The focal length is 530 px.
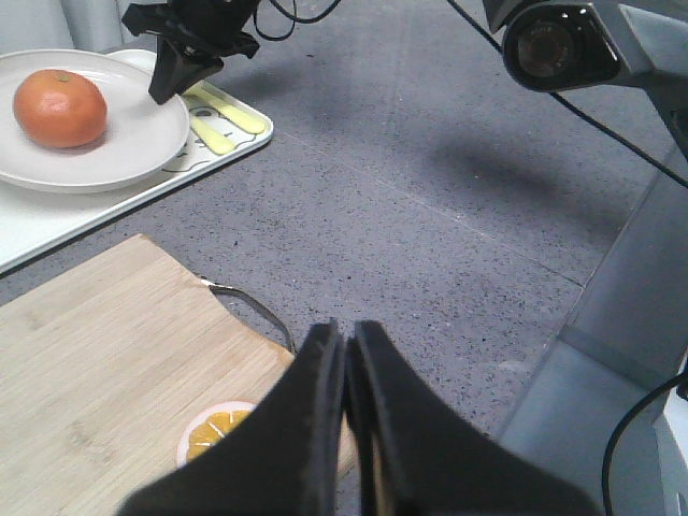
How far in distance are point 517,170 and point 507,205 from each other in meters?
0.07

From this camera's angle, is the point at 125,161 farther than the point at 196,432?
Yes

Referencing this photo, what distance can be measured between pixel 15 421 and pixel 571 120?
614 millimetres

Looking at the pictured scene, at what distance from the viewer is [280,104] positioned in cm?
61.5

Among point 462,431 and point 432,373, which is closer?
point 462,431

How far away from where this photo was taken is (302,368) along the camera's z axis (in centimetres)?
9.8

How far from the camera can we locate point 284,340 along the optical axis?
370 millimetres

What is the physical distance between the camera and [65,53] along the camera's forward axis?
0.56m

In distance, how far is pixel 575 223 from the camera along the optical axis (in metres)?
0.49

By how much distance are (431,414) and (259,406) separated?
1.04 inches

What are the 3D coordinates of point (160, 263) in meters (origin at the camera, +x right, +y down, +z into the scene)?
(-0.137, 0.022, 0.394)

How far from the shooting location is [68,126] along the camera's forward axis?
0.47 meters

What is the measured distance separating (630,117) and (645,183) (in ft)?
0.46

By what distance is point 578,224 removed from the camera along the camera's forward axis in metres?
0.49

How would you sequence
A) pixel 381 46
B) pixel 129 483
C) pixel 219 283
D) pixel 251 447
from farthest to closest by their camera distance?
pixel 381 46 > pixel 219 283 > pixel 129 483 > pixel 251 447

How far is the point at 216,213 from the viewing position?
1.530ft

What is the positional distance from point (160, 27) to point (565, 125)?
0.45 metres

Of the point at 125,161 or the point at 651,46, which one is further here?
the point at 125,161

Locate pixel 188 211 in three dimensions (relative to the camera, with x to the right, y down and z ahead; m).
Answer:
(-0.138, -0.020, 0.465)

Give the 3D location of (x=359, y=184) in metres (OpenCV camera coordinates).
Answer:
(0.014, -0.048, 0.511)

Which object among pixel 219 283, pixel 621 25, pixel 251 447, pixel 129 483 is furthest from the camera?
pixel 219 283

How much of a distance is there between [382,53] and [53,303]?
545 mm

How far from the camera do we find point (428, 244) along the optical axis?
45.5 cm
